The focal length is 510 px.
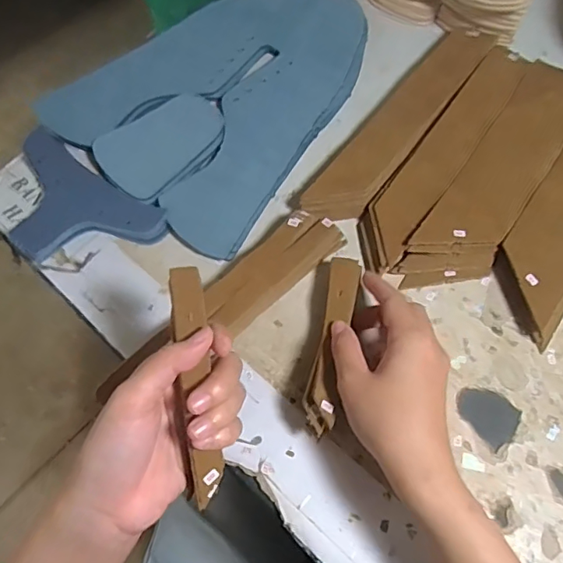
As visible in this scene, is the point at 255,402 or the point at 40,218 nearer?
the point at 255,402

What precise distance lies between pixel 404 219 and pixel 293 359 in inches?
5.35

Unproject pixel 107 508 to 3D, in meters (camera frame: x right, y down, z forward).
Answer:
(-0.088, 0.115, 0.259)

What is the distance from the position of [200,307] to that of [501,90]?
13.12 inches

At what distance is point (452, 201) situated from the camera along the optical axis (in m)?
0.393

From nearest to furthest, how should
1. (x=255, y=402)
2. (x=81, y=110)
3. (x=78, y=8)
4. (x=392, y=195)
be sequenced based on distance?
(x=255, y=402)
(x=392, y=195)
(x=81, y=110)
(x=78, y=8)

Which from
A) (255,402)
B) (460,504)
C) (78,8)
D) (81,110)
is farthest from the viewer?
(78,8)

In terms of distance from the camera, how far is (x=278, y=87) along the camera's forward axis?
18.08 inches

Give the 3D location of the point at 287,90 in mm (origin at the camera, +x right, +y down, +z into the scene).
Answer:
(6, -171, 457)

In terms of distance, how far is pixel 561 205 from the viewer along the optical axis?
39.3 centimetres

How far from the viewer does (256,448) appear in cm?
34.2

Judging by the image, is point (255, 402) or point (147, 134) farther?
point (147, 134)

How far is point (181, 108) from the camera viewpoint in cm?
44.9

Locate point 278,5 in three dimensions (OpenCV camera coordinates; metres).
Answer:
(-0.003, -0.273, 0.505)

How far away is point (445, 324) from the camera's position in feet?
1.240

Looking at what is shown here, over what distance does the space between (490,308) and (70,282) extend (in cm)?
32.2

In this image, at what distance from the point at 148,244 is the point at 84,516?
0.213 m

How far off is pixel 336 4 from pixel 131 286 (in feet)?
1.115

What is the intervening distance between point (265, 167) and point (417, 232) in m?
0.136

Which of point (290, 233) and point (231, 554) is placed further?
point (231, 554)

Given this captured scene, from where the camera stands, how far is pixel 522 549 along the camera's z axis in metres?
0.317

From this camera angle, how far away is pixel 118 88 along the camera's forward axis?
0.461 m

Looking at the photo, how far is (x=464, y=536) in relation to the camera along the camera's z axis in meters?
0.257
